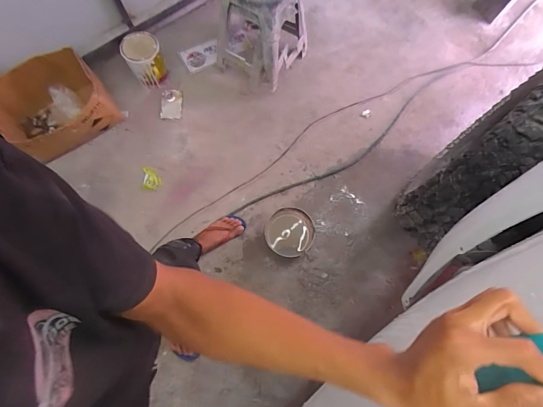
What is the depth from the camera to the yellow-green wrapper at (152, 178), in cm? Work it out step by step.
Opposite edges: (151, 168), (151, 190)
Physical size across the view ~ 10.6 cm
Size in the image = 190 - 168 = 22 px
Focal length ~ 320 px
Depth = focal length * physical size / size in the image = 320 * 10.6 / 22 = 154.2 cm
